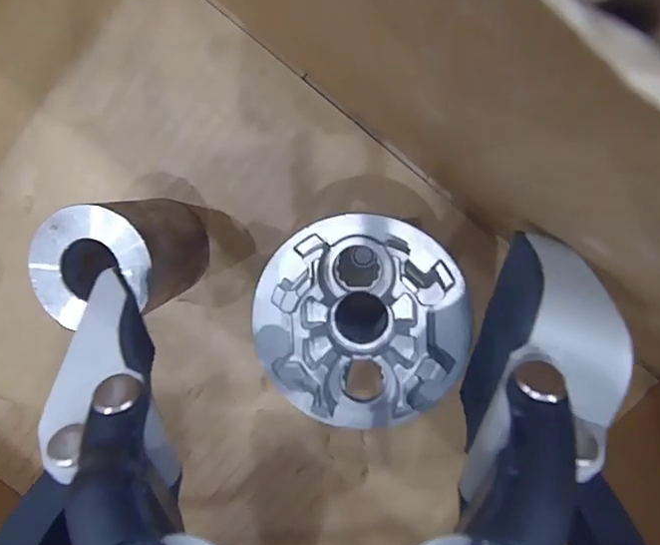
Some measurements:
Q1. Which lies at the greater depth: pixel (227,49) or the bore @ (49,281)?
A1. pixel (227,49)

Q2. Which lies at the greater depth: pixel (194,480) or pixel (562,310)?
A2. pixel (194,480)

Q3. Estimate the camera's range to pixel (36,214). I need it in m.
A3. 0.192m

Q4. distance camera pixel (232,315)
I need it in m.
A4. 0.192m

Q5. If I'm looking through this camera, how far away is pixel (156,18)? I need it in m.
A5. 0.172m

